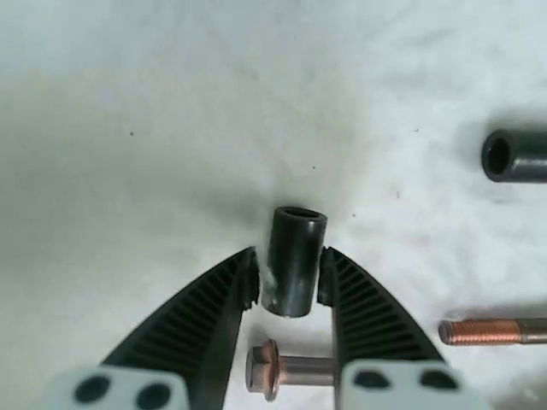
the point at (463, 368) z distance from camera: 15.1 cm
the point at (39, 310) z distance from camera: 13.3 cm
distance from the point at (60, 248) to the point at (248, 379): 7.8 cm
